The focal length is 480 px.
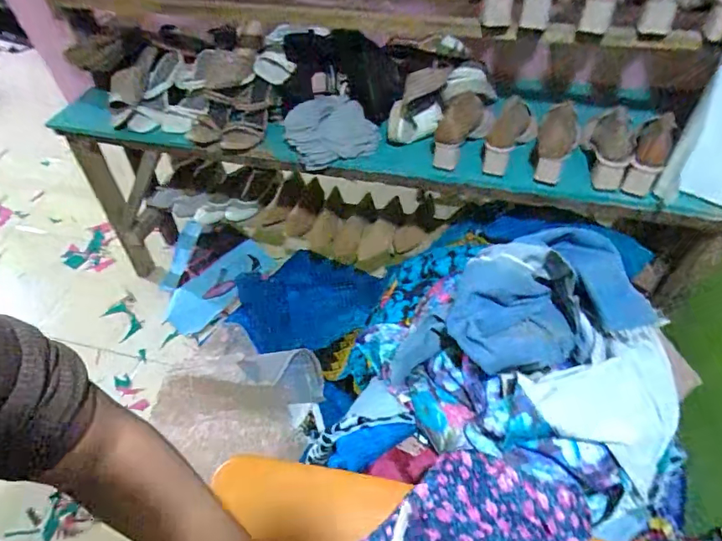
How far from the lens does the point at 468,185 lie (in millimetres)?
1008

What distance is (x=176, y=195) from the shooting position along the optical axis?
4.812 ft

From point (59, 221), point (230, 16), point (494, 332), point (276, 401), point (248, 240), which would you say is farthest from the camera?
point (59, 221)

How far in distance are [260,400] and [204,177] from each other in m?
0.744

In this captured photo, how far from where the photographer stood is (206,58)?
45.99 inches

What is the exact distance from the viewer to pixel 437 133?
1.028 m

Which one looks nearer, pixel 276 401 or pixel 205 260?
pixel 276 401

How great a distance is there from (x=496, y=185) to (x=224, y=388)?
85.2 cm

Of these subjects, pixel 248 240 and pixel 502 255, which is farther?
pixel 248 240

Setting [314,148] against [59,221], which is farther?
[59,221]

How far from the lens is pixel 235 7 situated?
1.028m

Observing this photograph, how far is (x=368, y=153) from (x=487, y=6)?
1.143ft

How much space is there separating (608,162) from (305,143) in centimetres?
58.3

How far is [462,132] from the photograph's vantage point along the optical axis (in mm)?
1038

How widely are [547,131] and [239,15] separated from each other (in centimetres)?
71.0

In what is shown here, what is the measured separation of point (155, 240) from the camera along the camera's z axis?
5.495ft

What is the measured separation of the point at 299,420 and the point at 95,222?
118.3 cm

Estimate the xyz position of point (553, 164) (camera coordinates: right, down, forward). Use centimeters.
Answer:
(36.0, -19.9, 89.1)

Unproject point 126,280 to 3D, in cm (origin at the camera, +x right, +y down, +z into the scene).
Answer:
(-78.8, 3.5, 160.2)

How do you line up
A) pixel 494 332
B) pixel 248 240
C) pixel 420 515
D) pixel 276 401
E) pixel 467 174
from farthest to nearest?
pixel 248 240 → pixel 276 401 → pixel 467 174 → pixel 494 332 → pixel 420 515

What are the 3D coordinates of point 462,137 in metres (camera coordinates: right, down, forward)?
(0.223, -0.291, 1.043)

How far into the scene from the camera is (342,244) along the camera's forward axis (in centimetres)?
153.0

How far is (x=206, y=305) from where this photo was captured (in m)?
1.522
